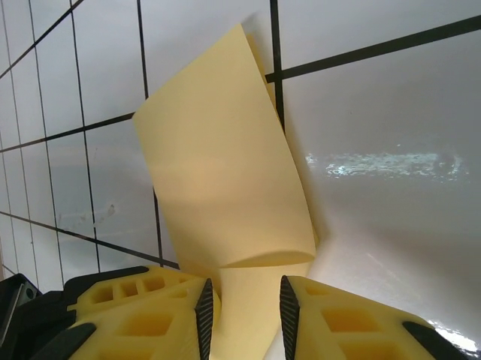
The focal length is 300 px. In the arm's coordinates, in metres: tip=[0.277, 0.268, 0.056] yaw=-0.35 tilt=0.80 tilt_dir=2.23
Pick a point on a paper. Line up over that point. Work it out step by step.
Paper: at (228, 185)
Where the gripper would land: (312, 258)
Gap right in the picture ≈ -0.044 m
Gap up in the picture ≈ 0.030 m
Picture right, in the arm's axes = (cos(yaw), sin(yaw)) = (cos(-0.35), sin(-0.35)) = (0.939, -0.343)
Picture up, in the arm's axes = (-sin(yaw), cos(yaw)) = (0.343, 0.939)
Move = gap right × picture right + gap up × picture up = -0.044 × (0.939, -0.343) + 0.030 × (0.343, 0.939) = (-0.031, 0.043) m
Goal = tip + move = (0.277, 0.268) + (-0.031, 0.043) = (0.246, 0.311) m
Distance to move = √((-0.031)² + 0.043²) = 0.053 m
Lined up before the move (within 0.02 m)? 0.053 ≥ 0.02, so no
